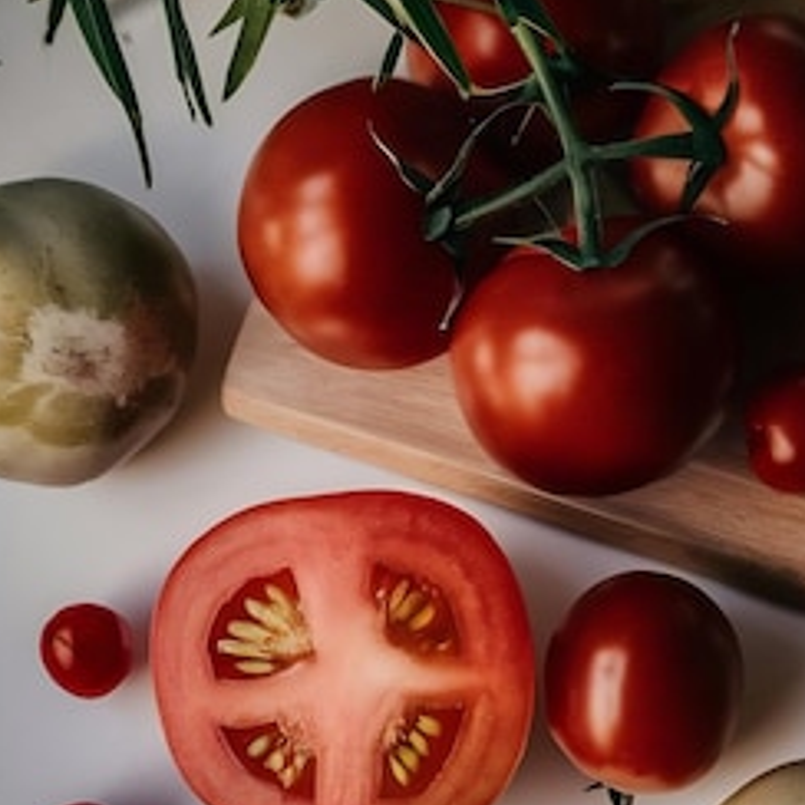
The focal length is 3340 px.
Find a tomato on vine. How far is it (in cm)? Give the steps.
Location: (595, 361)
Opposite edges: (463, 414), (730, 305)
Size in pixels = sqrt((730 - 463)^2 + (414 - 305)^2) = 288 px
Physical size ≈ 5.9 cm
Distance from the camera = focal length * physical size / size in pixels = 3340 * 5.9 / 288 = 68.4 cm
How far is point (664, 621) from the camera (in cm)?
69.0
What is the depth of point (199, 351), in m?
0.761
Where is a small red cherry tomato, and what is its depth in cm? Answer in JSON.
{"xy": [644, 684], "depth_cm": 68.4}
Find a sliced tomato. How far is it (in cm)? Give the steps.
Location: (344, 671)
Opposite edges: (153, 638), (532, 704)
Size in pixels = sqrt((532 - 153)^2 + (704 - 638)^2) = 385 px
Physical size ≈ 8.0 cm
Distance from the camera = focal length * physical size / size in pixels = 3340 * 8.0 / 385 = 69.4 cm
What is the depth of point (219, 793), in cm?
69.8
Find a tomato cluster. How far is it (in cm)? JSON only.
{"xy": [562, 202], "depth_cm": 73.1}
